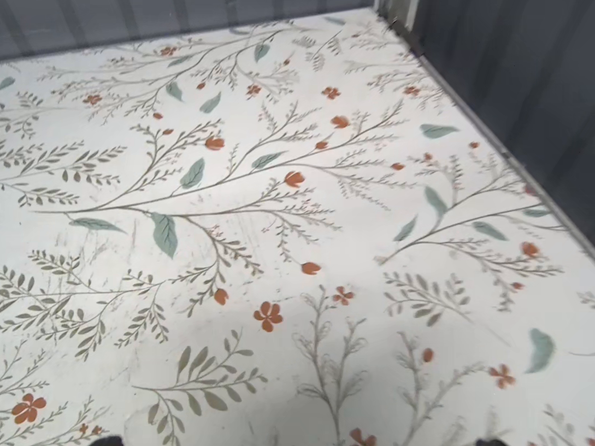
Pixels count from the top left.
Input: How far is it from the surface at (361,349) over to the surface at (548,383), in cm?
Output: 10.3cm
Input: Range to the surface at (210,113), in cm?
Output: 33.9cm
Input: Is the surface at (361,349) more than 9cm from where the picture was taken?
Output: Yes
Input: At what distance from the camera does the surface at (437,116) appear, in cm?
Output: 34.1cm
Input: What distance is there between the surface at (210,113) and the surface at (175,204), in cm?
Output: 10.4cm
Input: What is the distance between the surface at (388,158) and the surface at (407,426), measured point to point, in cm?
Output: 19.3cm
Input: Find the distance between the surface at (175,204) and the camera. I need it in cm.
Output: 27.2cm
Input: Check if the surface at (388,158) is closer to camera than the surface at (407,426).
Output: No
